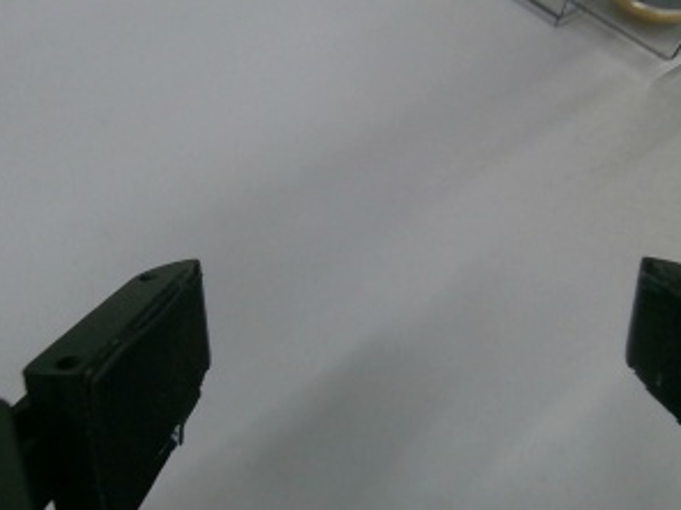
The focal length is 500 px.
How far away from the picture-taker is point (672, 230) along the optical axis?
168 millimetres

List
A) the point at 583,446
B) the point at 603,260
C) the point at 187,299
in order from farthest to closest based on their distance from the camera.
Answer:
the point at 603,260 > the point at 583,446 > the point at 187,299

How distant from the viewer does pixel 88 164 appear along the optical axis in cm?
19.3

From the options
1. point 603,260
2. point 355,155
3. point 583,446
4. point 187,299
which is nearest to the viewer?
point 187,299

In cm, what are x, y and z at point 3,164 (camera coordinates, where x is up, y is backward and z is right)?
(3.5, -19.4, -12.8)

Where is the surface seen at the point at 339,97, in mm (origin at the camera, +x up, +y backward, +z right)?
(66, -208, 0)

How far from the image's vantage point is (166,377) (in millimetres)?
79

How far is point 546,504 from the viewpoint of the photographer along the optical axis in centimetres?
12.6

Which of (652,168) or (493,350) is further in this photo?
(652,168)

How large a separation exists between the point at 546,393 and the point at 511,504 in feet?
0.105

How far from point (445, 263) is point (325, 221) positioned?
0.044m

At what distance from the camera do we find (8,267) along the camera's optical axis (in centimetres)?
16.9

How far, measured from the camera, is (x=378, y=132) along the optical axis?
0.647 feet

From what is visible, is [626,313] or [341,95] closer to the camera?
[626,313]

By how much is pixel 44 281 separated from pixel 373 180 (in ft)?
0.379

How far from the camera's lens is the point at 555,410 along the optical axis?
0.138m

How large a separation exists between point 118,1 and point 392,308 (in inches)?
8.35

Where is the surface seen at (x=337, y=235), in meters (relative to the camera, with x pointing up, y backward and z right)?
(0.007, -0.172, -0.001)

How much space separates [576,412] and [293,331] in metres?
0.085

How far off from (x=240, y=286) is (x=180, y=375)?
3.15 inches

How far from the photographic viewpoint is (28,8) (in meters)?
0.249

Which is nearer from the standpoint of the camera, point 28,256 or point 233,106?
point 28,256

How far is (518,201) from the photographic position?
0.581 feet
